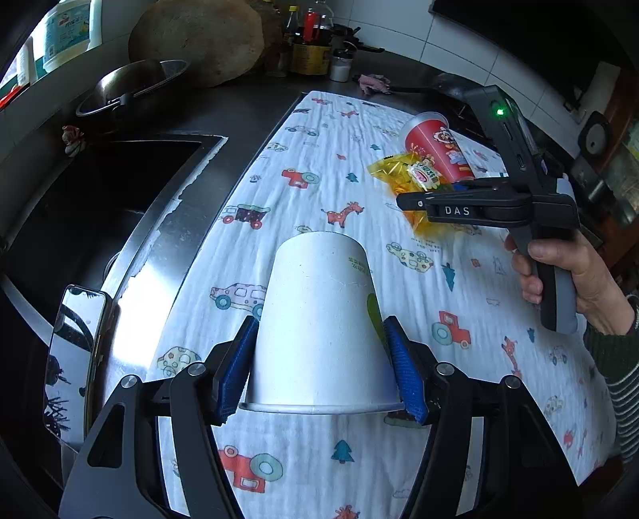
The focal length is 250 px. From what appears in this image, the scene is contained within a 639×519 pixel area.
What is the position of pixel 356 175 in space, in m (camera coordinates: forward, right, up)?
(0.300, 0.043, 0.105)

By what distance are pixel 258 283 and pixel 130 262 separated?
0.14m

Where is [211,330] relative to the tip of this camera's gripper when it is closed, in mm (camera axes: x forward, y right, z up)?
(36, -83, -20)

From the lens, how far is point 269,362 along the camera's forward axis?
0.09m

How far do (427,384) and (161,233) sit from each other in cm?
26.3

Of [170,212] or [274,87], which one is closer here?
[170,212]

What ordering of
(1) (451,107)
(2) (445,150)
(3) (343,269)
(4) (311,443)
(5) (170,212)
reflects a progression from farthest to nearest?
(1) (451,107), (2) (445,150), (5) (170,212), (4) (311,443), (3) (343,269)

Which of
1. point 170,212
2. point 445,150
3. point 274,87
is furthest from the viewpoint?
point 274,87

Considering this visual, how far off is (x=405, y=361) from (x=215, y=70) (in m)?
0.69

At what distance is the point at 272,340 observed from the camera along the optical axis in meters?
0.09

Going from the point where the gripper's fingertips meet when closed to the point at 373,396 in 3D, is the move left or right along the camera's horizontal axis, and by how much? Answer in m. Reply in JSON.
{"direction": "right", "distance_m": 0.018}

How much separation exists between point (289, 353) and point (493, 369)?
21.1cm

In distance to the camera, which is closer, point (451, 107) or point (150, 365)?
point (150, 365)

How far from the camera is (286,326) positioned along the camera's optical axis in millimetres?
93

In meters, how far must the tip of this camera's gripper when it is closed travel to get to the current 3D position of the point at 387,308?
0.09

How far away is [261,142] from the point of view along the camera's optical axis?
335 millimetres

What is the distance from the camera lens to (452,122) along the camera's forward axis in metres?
0.58

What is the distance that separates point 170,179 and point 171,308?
0.620 ft

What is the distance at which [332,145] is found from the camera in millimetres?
337

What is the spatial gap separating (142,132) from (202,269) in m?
0.37

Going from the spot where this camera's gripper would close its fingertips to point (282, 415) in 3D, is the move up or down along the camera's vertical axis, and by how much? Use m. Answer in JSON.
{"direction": "down", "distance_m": 0.072}

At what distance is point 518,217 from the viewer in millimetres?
122

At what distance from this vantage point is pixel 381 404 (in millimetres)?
72

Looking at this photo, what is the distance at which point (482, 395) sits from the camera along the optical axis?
0.199 feet

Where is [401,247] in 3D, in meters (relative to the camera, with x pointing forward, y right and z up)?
(0.242, 0.080, 0.010)

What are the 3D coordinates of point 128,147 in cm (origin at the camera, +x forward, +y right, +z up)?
(31.2, -35.3, 20.1)

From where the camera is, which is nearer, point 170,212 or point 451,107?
point 170,212
